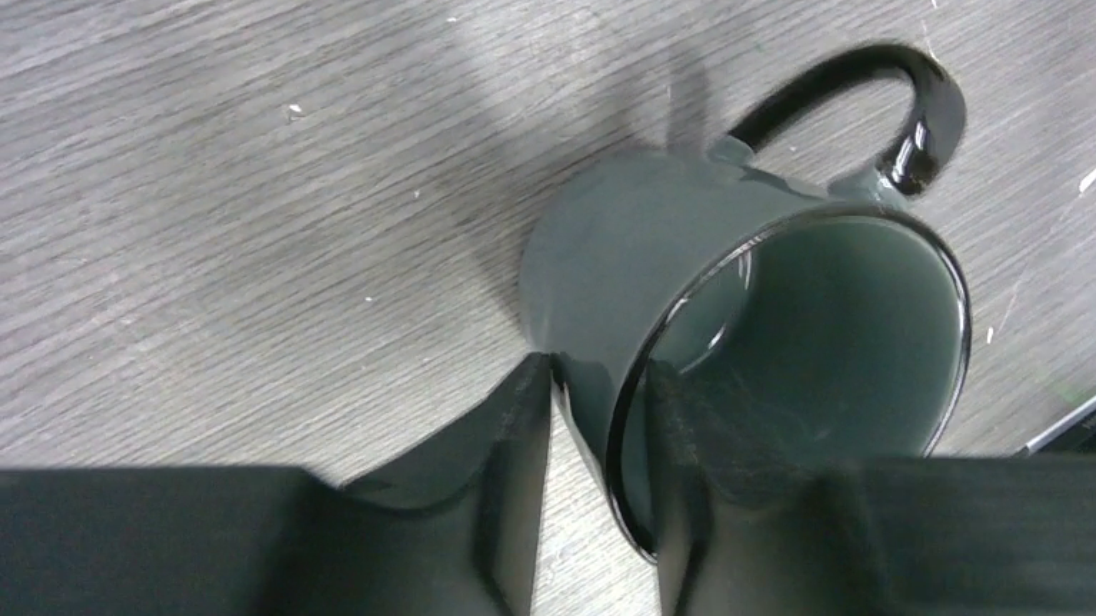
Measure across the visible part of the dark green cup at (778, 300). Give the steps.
Physical size: about 8.7 cm
Edge pixels: (562, 397), (931, 232)
Size in pixels = sqrt((931 - 562)^2 + (397 - 232)^2) = 404 px
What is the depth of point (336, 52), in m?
0.147
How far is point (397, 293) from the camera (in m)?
0.174
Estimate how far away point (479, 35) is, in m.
0.159
